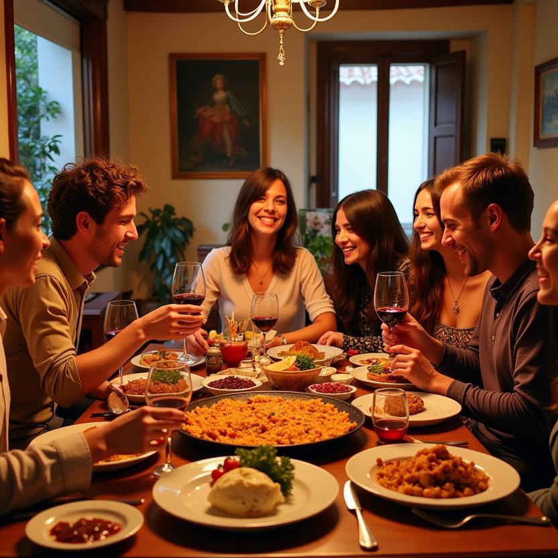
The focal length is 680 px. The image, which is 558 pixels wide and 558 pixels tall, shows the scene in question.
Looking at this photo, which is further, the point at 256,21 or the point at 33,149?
the point at 256,21

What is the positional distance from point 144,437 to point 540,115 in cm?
528

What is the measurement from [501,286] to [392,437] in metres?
0.62

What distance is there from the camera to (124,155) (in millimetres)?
6210

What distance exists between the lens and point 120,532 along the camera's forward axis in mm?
1091

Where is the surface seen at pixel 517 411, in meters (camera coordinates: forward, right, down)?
(1.68, 0.58, 0.32)

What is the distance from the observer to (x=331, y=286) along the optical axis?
310 centimetres

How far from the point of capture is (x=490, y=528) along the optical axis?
45.3 inches

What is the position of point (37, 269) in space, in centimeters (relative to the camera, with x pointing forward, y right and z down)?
(186, -66, -3)

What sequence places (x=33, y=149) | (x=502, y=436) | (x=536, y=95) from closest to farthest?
(x=502, y=436)
(x=33, y=149)
(x=536, y=95)

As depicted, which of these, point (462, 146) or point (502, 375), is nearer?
point (502, 375)

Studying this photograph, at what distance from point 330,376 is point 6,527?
1.10 metres

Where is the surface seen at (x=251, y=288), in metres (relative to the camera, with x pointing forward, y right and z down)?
(3.12, -0.13, 0.04)

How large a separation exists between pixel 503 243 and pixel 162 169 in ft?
16.2

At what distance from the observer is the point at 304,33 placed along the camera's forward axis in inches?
254

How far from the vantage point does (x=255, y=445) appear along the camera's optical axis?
1.41 m

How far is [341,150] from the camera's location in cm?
705

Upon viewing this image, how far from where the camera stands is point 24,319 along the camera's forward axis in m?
1.81

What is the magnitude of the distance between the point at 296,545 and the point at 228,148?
18.2 feet

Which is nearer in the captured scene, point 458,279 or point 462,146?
point 458,279

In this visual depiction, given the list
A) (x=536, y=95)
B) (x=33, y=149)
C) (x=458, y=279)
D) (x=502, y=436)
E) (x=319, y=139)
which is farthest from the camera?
(x=319, y=139)

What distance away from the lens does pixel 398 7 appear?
20.1ft

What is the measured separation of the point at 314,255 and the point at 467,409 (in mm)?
3637
